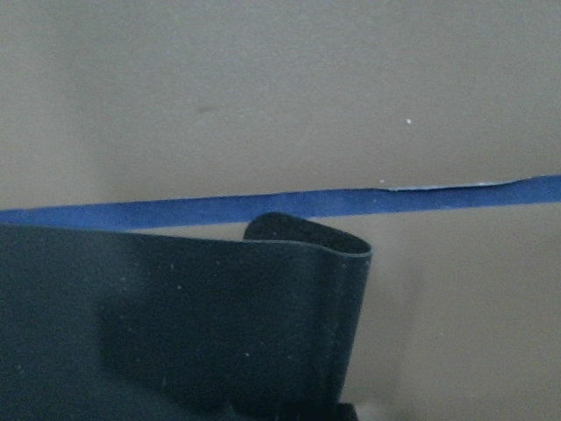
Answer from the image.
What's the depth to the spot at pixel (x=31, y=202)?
around 145 millimetres

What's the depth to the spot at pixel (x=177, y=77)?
around 140 millimetres

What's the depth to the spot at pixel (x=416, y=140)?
around 146 millimetres

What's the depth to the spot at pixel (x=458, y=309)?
around 157 millimetres

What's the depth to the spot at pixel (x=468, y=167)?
around 148 millimetres

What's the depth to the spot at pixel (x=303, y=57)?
around 140 millimetres

